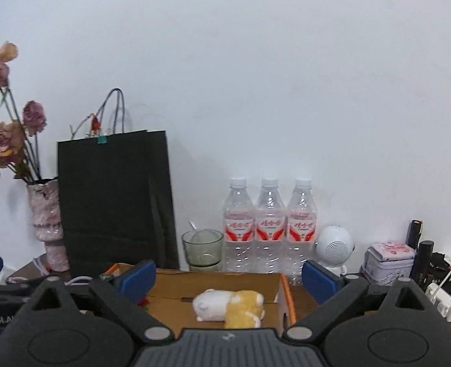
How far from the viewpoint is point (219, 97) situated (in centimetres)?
46.9

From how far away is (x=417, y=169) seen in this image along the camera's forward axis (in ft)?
1.389

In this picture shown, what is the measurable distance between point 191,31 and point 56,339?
556 mm

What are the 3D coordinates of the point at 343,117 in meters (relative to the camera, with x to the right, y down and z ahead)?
(0.237, -0.139, 0.437)

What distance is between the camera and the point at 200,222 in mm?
520

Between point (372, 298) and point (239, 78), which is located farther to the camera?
point (239, 78)

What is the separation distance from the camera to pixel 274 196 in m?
0.458

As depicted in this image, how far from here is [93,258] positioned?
447 mm

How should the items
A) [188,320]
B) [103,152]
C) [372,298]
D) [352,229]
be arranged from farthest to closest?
[352,229]
[103,152]
[188,320]
[372,298]

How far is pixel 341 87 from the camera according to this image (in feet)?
1.403

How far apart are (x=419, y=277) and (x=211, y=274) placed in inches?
17.47

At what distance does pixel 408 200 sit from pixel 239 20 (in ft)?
1.794

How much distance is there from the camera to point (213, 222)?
0.516 m

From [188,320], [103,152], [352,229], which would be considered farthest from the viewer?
[352,229]

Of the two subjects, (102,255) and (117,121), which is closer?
(102,255)

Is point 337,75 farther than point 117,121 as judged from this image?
No

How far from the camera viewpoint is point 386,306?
5.8 cm

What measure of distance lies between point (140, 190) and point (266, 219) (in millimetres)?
237

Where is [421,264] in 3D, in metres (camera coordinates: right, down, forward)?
(0.416, 0.160, 0.365)

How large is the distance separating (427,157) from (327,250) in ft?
1.099

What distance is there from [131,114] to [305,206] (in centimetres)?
41.9

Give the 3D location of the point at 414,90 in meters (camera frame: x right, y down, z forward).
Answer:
(0.425, -0.225, 0.395)

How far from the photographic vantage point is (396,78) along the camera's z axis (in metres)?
0.400
